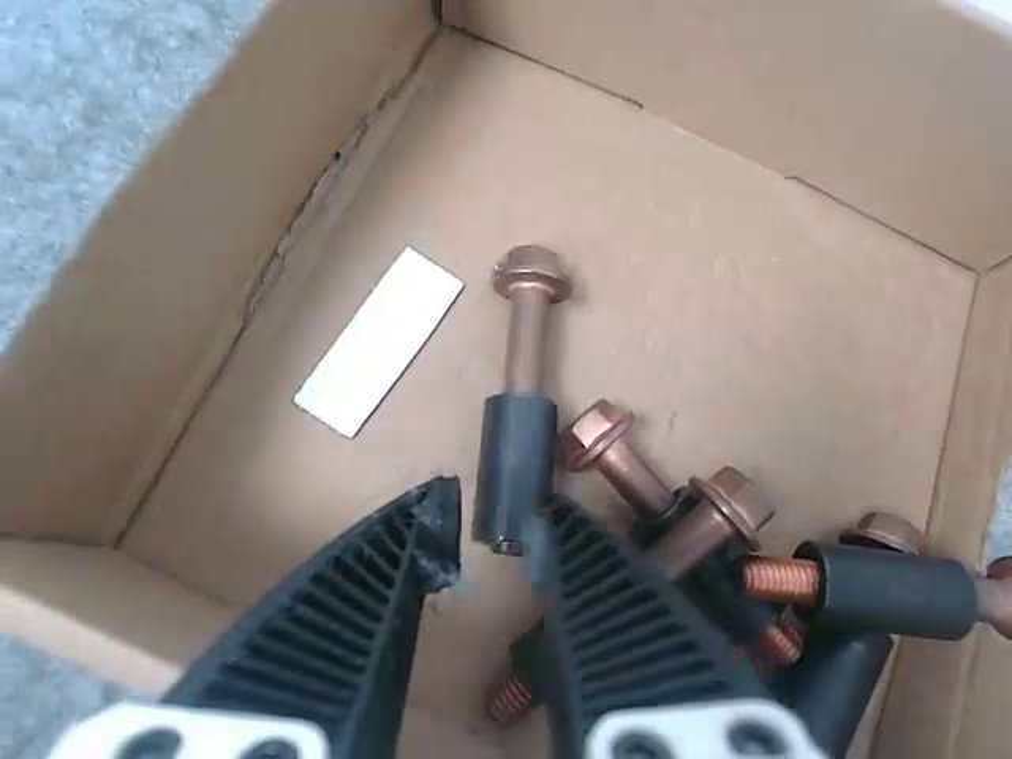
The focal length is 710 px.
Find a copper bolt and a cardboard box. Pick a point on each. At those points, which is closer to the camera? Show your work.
Copper bolt: pixel (592, 441), depth ≈ 16.5 cm
Cardboard box: pixel (767, 185), depth ≈ 21.6 cm
Depths: 16.5 < 21.6
Answer: copper bolt
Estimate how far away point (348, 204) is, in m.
0.187
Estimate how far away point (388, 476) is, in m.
0.171
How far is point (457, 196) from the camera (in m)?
0.195
